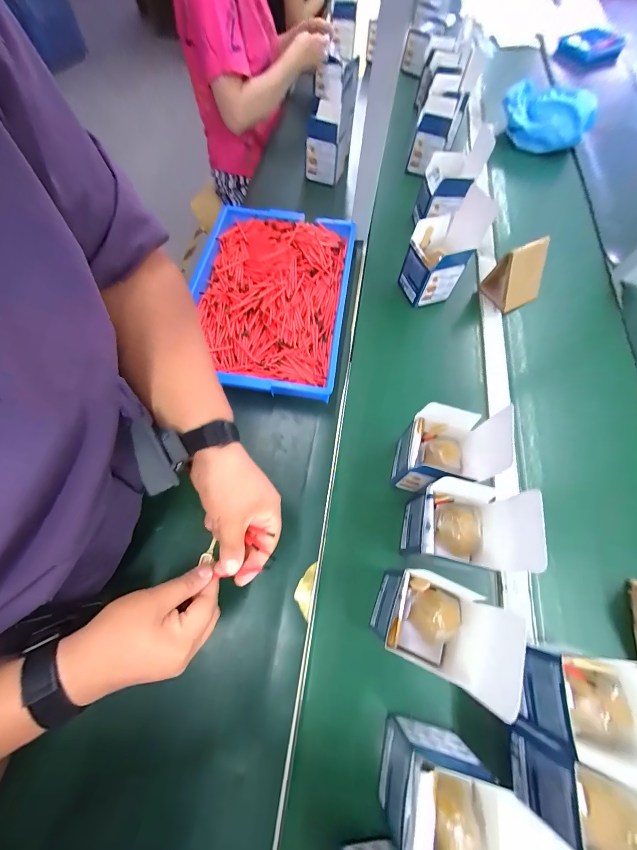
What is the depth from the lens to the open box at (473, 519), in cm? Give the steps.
Edge pixels: (403, 517), (546, 538)
True size across the view ≈ 18.0 cm
Apparent size = √((546 - 403)² + (538 - 517)²) = 145 px
Focal length ≈ 310 px
Distance = focal length · true size / apparent size = 310 · 18.0 / 145 = 38.5 cm
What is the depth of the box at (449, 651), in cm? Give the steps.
Edge pixels: (380, 587), (523, 677)
True size across the view ≈ 19.6 cm
Apparent size = √((523 - 380)² + (677 - 587)²) = 169 px
Distance = focal length · true size / apparent size = 310 · 19.6 / 169 = 36.0 cm
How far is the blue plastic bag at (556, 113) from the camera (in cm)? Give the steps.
Edge pixels: (502, 108), (597, 108)
True size across the view ≈ 28.1 cm
Apparent size = 597 - 502 = 95 px
Distance = focal length · true size / apparent size = 310 · 28.1 / 95 = 91.7 cm
